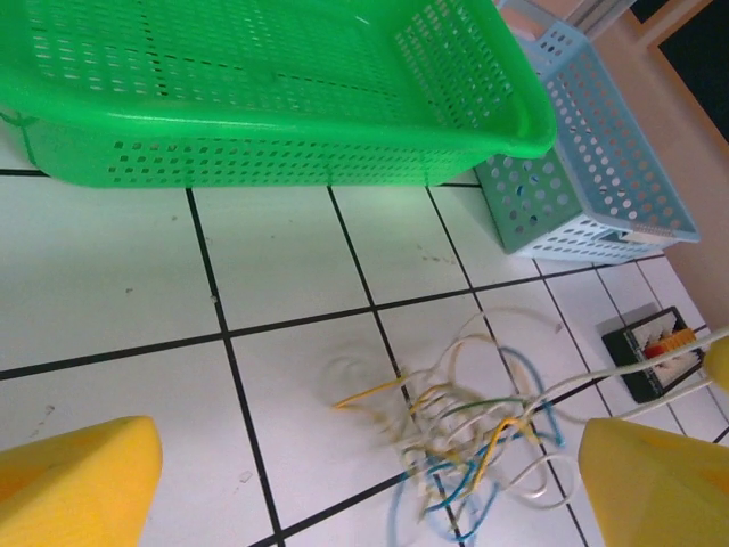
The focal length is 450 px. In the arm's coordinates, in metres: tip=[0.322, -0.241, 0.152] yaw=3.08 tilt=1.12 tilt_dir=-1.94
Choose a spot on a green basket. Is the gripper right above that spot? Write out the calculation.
Green basket: at (459, 94)
Spot straight below the gripper: (195, 502)
Error right in the image ≈ 0.146 m
Error up in the image ≈ 0.323 m
Image right, in the arm's axes = (cos(yaw), sin(yaw)) = (cos(3.08), sin(3.08)) = (-0.998, 0.062)
Image up, in the arm's axes = (-sin(yaw), cos(yaw)) = (-0.062, -0.998)
Move = error right × image right + error up × image up = 0.146 × (-0.998, 0.062) + 0.323 × (-0.062, -0.998) = (-0.166, -0.313) m
Goal = tip + move = (0.322, -0.241) + (-0.166, -0.313) = (0.156, -0.554) m
Length of the move = √((-0.166)² + (-0.313)²) = 0.354 m
Lined up (within 0.02 m)? 0.354 ≥ 0.02, so no
